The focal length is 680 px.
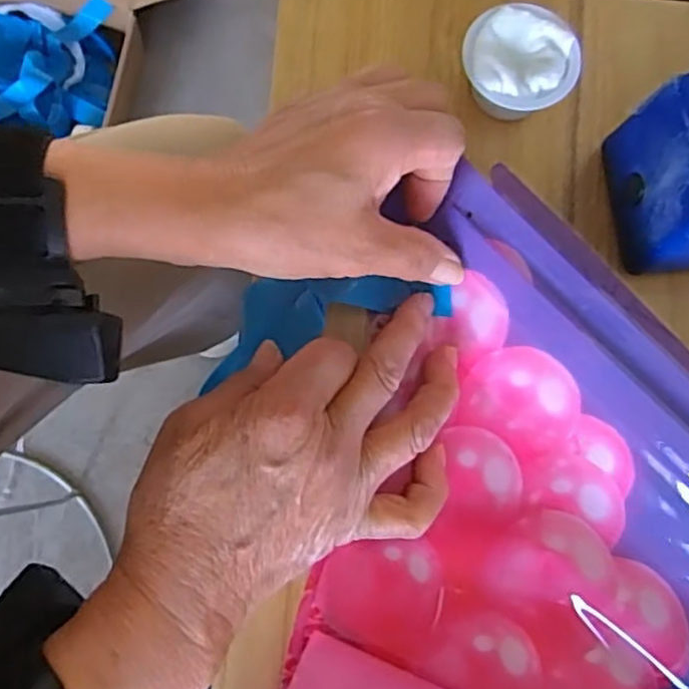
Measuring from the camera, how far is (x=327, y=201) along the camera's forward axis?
0.822 feet

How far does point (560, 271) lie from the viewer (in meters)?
0.287

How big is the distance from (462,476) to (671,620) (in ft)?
0.333

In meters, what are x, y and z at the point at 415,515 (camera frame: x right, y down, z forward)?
(0.029, 0.071, 0.283)

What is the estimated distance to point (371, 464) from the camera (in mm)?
276

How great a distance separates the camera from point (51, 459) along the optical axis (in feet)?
2.584

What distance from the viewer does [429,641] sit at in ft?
0.957

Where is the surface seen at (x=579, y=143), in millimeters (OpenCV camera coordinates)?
(119, -101, 339)

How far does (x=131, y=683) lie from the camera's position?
229 mm

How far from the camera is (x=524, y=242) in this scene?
0.291 metres

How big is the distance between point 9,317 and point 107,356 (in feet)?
0.125

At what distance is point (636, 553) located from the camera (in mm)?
294

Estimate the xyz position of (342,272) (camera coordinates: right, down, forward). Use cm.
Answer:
(-0.1, -2.9, 27.0)

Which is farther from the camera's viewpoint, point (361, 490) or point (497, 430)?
point (497, 430)

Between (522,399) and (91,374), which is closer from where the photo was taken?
(91,374)

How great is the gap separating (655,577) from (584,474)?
1.96 inches

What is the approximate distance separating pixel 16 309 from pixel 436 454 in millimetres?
180

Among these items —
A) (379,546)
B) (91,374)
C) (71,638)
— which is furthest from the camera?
(379,546)

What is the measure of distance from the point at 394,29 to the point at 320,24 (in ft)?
0.126

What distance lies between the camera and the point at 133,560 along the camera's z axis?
244 mm

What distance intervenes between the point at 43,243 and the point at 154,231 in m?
0.038

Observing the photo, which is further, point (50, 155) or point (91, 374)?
point (91, 374)

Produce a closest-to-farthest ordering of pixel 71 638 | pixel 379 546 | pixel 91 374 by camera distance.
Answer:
pixel 71 638 < pixel 91 374 < pixel 379 546
